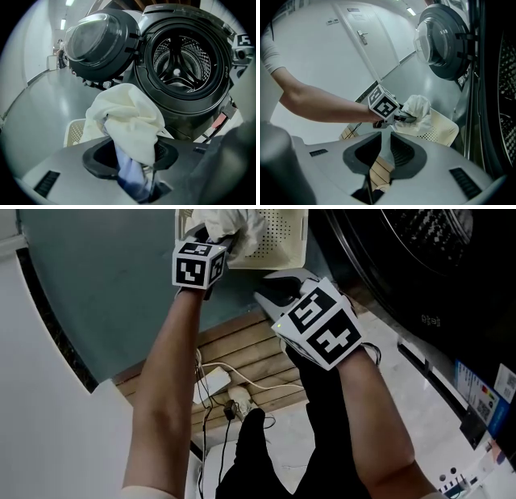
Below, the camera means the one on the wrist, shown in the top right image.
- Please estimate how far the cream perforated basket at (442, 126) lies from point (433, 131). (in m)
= 0.075
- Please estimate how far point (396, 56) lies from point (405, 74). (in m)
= 1.025
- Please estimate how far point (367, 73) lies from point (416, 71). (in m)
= 0.950
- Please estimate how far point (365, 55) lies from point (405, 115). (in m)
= 1.297
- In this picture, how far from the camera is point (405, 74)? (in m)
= 1.133
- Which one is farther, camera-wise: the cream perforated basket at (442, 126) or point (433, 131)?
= point (433, 131)
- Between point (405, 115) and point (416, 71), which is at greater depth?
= point (416, 71)
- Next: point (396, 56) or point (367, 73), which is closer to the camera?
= point (367, 73)
